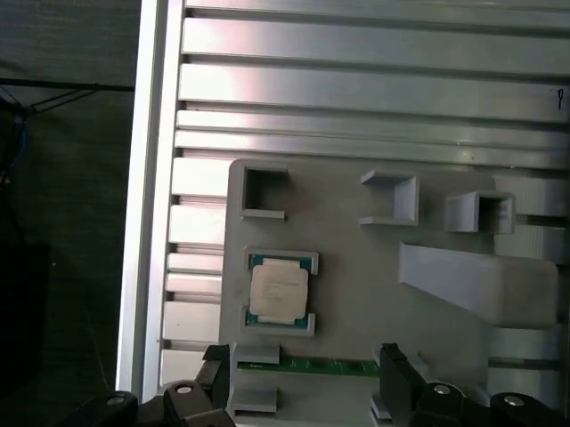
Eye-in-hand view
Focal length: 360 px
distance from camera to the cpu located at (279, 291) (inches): 11
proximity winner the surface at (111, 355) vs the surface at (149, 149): surface at (149, 149)
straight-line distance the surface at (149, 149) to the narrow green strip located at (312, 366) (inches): 9
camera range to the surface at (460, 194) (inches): 11
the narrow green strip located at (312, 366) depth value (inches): 10
